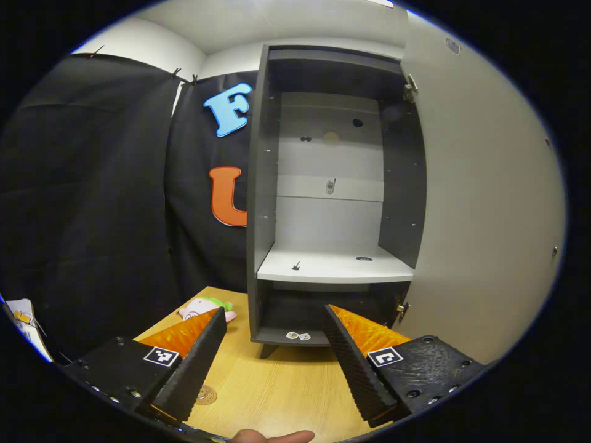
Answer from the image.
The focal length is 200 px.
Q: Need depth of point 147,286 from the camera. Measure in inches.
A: about 26.5 in
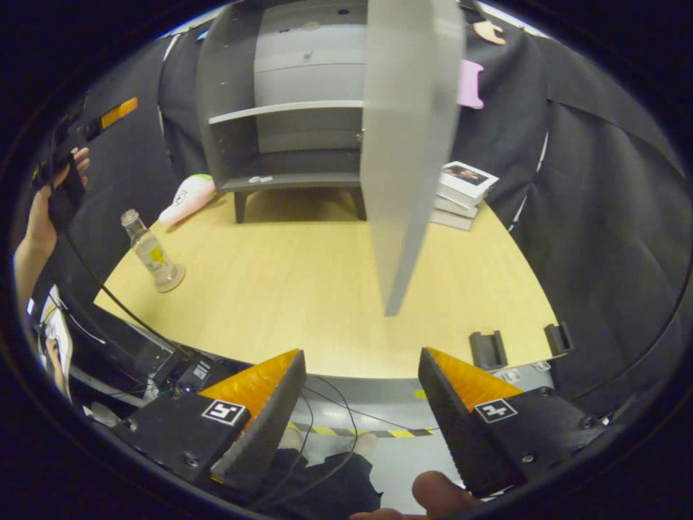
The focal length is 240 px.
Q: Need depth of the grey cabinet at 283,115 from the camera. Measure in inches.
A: about 22.8 in
